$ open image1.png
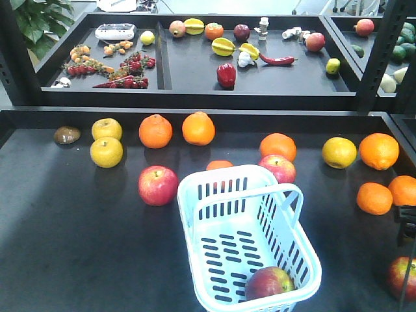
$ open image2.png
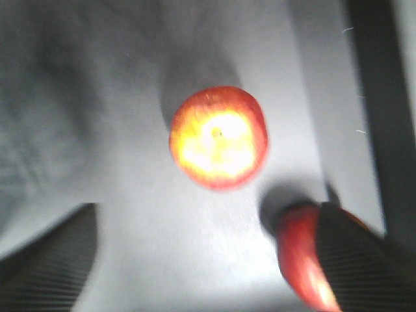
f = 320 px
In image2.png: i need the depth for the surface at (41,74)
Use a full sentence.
The camera is separated from the surface at (41,74) by 27.0 centimeters.

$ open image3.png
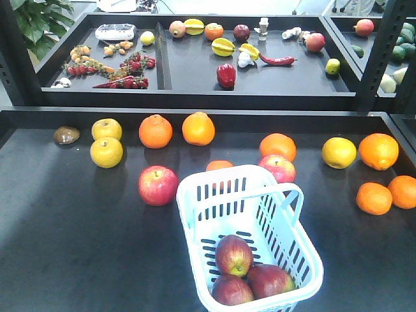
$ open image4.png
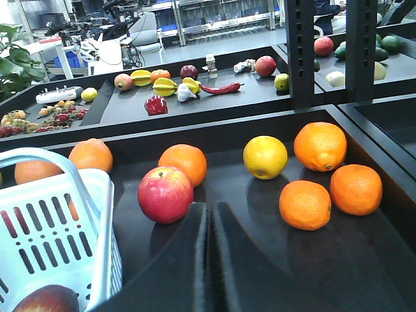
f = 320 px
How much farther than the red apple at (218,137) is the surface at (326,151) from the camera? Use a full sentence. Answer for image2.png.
From the camera, the surface at (326,151) is more distant than the red apple at (218,137) by 7.9 centimeters.

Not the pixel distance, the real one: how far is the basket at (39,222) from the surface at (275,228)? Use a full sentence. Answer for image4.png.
A string stretched from the basket at (39,222) to the surface at (275,228) would measure 34.9 centimeters.

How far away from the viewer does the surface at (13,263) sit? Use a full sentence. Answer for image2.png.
Seen from the camera, the surface at (13,263) lies at a depth of 7.4 centimeters.

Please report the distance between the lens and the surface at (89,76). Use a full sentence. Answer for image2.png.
From where the picture was taken, the surface at (89,76) is about 27.2 centimeters away.

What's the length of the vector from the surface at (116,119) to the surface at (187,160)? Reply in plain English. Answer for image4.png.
Straight-line distance, the surface at (116,119) to the surface at (187,160): 59.0 centimeters.

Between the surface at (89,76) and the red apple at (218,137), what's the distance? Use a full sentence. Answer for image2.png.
The distance from the surface at (89,76) to the red apple at (218,137) is 14.3 centimeters.

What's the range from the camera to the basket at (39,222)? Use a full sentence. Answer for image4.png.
The basket at (39,222) sits 45.0 centimeters from the camera.

